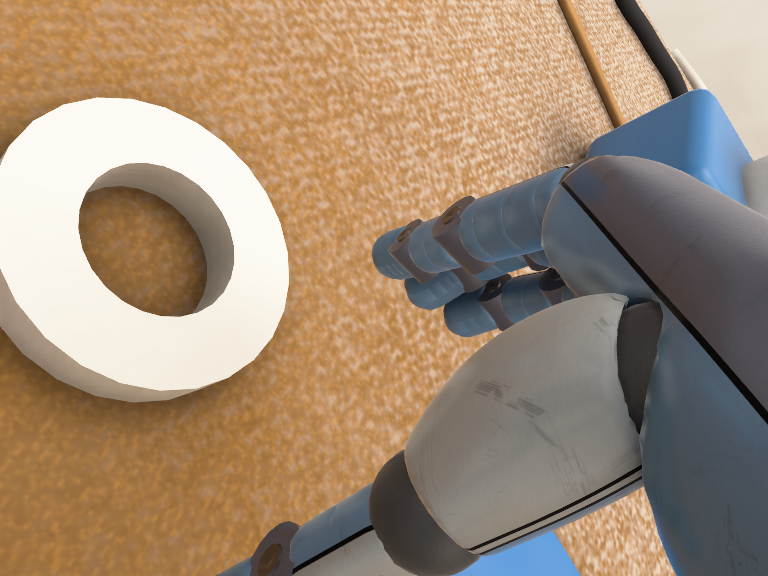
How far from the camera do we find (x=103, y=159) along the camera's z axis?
18.8cm

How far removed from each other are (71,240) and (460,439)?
5.20 inches

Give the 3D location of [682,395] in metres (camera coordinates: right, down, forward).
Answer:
(0.030, 0.011, 0.067)

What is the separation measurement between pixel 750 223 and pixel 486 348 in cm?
3.7

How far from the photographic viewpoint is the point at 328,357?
24.5 cm

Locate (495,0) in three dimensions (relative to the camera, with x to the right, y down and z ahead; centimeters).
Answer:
(7.6, -19.5, 44.9)

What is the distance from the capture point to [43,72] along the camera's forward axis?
0.202 meters

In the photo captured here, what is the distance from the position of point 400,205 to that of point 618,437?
0.236 metres

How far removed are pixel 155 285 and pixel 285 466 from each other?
0.236ft

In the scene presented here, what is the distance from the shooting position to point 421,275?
17.1 centimetres

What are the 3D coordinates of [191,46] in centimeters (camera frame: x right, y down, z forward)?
(-7.2, -9.0, 24.7)

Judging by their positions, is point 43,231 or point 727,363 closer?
point 727,363

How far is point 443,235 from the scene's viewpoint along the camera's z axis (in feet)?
0.489

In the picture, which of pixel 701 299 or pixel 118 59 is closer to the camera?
pixel 701 299

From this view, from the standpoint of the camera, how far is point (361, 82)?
31.3 cm

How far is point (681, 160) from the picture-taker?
0.366m

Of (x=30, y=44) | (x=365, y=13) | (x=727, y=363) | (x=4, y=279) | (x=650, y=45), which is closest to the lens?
(x=727, y=363)

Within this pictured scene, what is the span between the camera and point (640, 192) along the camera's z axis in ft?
0.315

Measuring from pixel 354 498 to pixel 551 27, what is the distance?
19.01 inches

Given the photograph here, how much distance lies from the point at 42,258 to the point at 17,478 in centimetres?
5.5

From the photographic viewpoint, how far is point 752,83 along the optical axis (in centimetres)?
250.1

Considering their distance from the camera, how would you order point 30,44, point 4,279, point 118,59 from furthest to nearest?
point 118,59 → point 30,44 → point 4,279

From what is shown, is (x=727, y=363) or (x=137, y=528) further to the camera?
(x=137, y=528)
